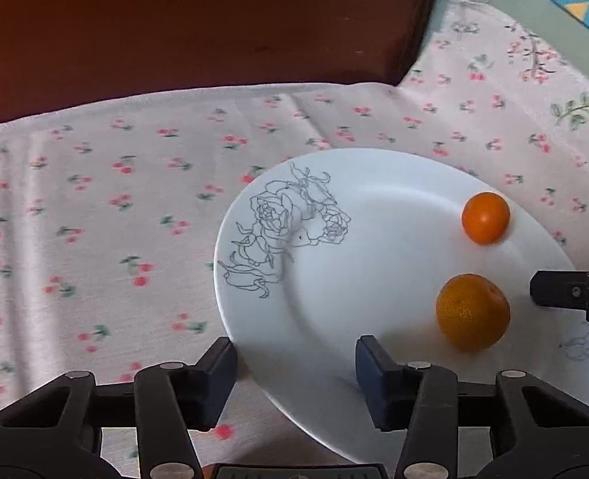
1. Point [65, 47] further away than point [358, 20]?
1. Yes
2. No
2
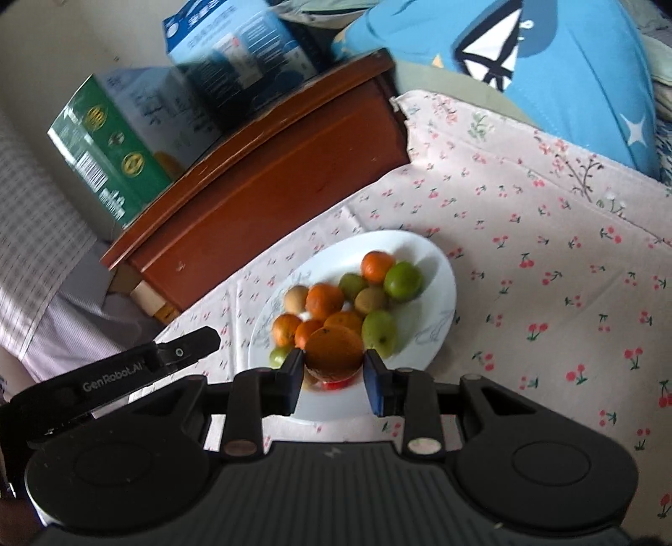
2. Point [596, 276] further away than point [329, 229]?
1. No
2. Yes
1
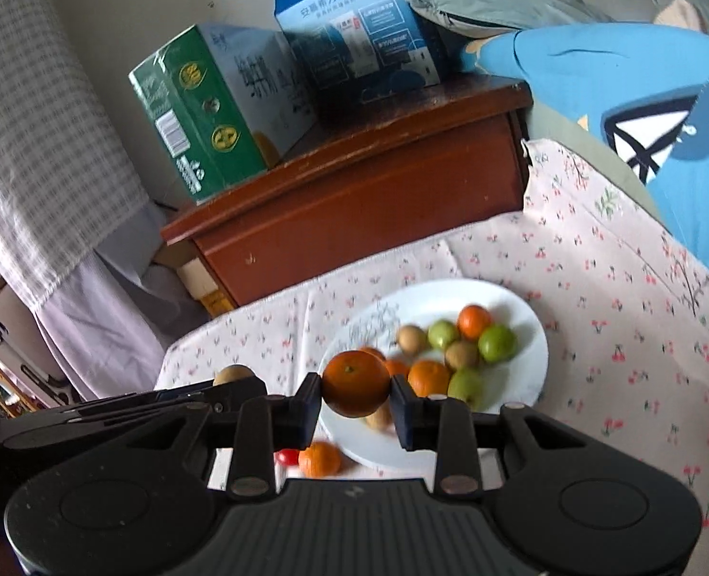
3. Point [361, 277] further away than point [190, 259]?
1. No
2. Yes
1
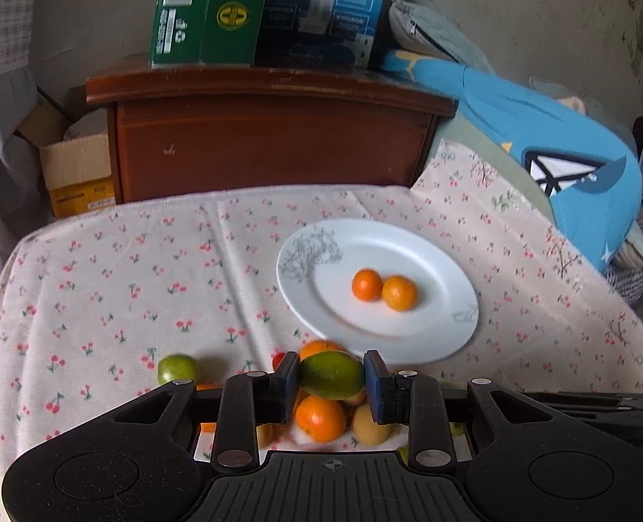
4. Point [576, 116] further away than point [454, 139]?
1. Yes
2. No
2
